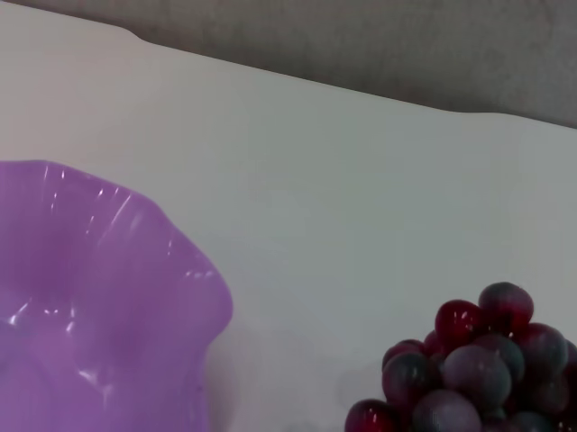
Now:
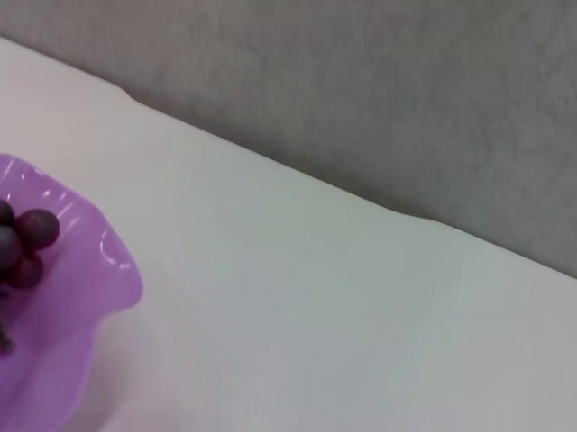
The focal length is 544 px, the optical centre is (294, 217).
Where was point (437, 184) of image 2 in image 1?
[495, 72]
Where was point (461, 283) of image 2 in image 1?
[544, 185]
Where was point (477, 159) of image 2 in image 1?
[539, 36]
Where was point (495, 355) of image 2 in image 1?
out of view
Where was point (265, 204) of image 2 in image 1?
[313, 137]
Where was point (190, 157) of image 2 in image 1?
[220, 96]
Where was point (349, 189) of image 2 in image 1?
[394, 95]
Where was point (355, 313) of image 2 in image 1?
[443, 249]
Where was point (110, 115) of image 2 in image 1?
[123, 65]
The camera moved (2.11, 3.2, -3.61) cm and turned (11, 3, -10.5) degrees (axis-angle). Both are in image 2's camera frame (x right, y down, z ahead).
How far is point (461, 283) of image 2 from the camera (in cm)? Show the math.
In image 1: (544, 185)
Lens distortion: small
Corrected for the turn = (544, 185) rotated by (-11, -3, 10.5) degrees = (506, 332)
Parallax in y = 332 − 283 = 49 px
Pixels from centre = 332 − 217 = 115 px
Depth = (focal length × move down − pixels from centre × move ahead) ÷ parallax = (544 × 3.2 − 115 × (-3.61)) ÷ 49 = (1740.8 − (-415.15)) ÷ 49 = 2155.95 ÷ 49 = 44.0 cm
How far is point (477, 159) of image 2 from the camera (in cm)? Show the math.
In image 1: (539, 36)
Lens distortion: small
Corrected for the turn = (539, 36) rotated by (-11, -3, 10.5) degrees = (515, 190)
Parallax in x = 515 − 477 = 38 px
Pixels from centre = 515 − 294 = 221 px
Depth = (focal length × move right − pixels from centre × move ahead) ÷ parallax = (544 × 2.11 − 221 × (-3.61)) ÷ 38 = (1147.84 − (-797.81)) ÷ 38 = 1945.65 ÷ 38 = 51.2 cm
